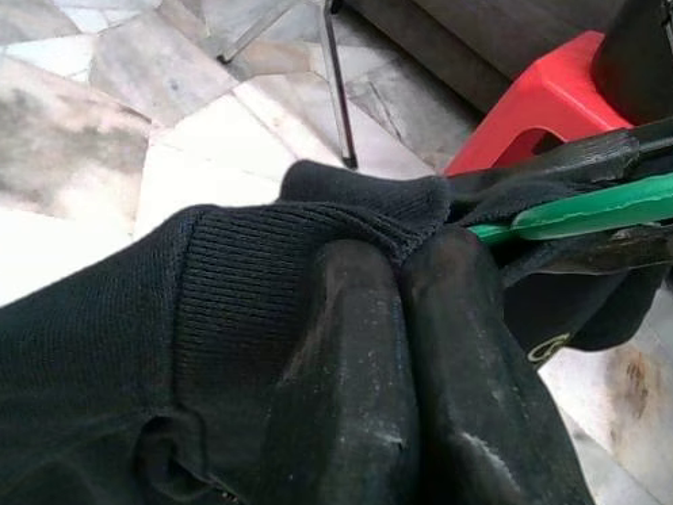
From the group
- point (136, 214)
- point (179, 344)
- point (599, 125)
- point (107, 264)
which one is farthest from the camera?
point (136, 214)

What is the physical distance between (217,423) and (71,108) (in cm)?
112.8

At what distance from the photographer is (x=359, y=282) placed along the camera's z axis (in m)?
0.077

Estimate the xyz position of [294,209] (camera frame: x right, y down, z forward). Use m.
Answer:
(-0.009, -0.009, 0.111)

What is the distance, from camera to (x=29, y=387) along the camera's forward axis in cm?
12.6

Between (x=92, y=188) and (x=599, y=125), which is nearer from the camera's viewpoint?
(x=599, y=125)

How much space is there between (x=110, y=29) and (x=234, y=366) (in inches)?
53.07

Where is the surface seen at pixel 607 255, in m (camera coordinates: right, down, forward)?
(0.064, 0.001, 0.126)

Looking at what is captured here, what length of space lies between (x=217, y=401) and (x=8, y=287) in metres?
0.885

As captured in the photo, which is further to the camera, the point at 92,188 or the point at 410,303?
the point at 92,188

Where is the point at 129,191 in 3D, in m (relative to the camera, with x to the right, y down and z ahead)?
(-0.383, -0.114, 1.010)

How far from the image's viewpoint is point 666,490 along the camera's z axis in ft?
3.218

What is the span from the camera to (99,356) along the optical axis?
11.7 centimetres

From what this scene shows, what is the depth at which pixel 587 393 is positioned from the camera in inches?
41.34

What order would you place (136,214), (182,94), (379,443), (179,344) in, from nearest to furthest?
(379,443) → (179,344) → (136,214) → (182,94)

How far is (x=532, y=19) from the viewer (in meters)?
1.089

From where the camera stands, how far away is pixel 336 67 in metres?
1.077

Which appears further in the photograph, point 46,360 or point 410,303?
point 46,360

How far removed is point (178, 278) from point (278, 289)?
0.067ft

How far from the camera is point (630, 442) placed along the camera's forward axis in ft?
3.336

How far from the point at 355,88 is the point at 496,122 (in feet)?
1.783

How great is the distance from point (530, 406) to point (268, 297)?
5.9 centimetres

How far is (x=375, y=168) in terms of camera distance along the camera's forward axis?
1.213m
